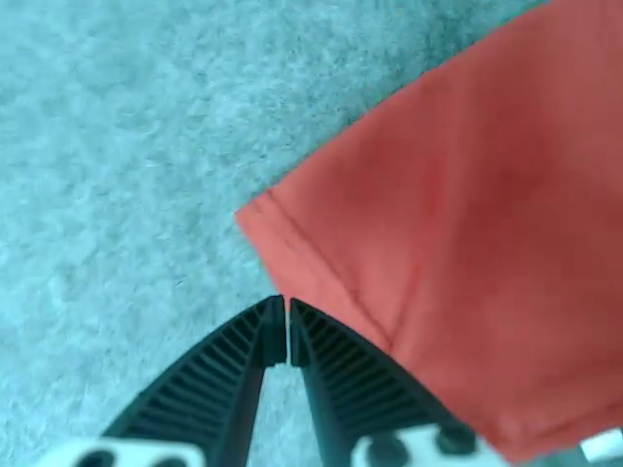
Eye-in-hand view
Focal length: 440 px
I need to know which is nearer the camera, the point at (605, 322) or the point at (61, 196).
Looks like the point at (605, 322).
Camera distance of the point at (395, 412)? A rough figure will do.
Depth: 87 mm.
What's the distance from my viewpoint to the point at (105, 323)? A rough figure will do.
Roughly 213 mm from the viewpoint.
